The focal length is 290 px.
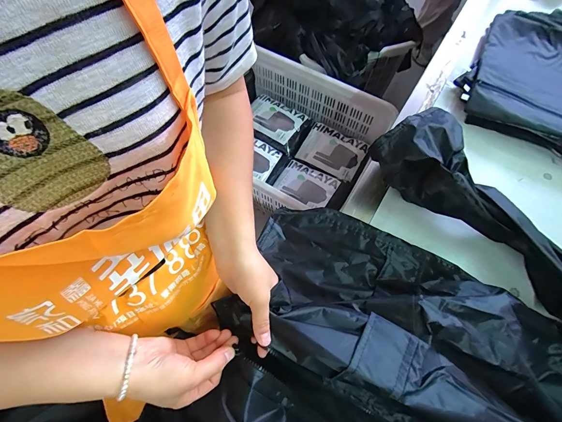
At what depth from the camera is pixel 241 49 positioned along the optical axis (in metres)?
0.303

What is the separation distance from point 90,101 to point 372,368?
0.338 metres

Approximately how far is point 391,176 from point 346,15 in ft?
3.427

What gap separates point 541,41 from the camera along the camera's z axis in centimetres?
63.0

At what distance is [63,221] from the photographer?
0.196 meters

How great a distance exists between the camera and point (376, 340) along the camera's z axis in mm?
327

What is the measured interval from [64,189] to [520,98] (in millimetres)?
731

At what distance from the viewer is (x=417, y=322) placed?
349 millimetres

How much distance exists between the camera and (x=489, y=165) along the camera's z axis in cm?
52.8

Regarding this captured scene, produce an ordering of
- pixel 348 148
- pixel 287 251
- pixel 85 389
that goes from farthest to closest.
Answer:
1. pixel 348 148
2. pixel 287 251
3. pixel 85 389

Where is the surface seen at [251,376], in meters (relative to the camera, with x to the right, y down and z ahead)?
(-0.033, 0.185, 0.323)

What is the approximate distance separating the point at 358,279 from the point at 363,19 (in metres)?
1.164

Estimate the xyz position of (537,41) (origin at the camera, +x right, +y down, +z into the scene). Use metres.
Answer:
(0.563, -0.372, 0.632)

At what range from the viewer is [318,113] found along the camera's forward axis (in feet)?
4.281

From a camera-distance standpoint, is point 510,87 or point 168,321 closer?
point 168,321

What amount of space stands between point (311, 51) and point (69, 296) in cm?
124.0

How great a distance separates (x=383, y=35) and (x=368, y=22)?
8.3 cm

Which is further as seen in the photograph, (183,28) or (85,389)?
(85,389)

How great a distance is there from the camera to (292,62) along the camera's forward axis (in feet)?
4.035

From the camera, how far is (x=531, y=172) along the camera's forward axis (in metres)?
0.519

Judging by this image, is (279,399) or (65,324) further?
(279,399)

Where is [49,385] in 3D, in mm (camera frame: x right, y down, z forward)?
(-200, 150, 248)

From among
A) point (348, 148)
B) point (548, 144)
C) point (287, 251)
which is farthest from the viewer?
point (348, 148)
